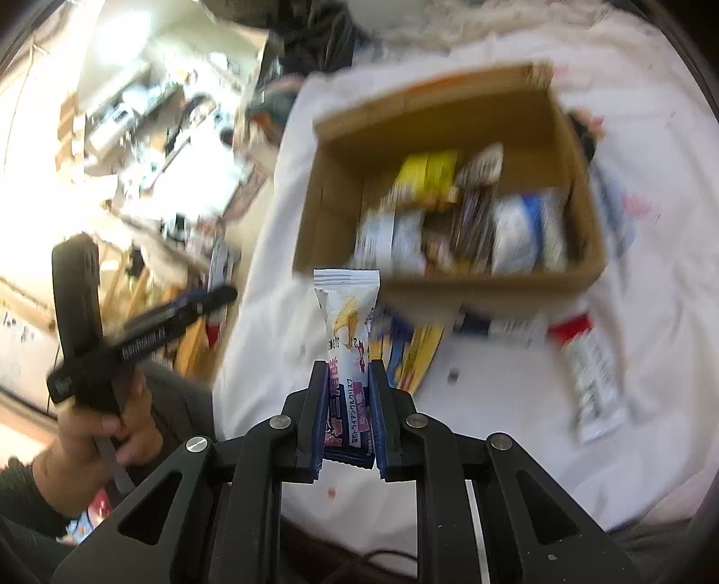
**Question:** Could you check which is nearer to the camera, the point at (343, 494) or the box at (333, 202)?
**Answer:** the point at (343, 494)

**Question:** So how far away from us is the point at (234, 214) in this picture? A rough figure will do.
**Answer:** approximately 90 in

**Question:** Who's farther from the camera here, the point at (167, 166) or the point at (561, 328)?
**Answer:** the point at (167, 166)

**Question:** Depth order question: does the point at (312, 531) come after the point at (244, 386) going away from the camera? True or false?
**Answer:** false

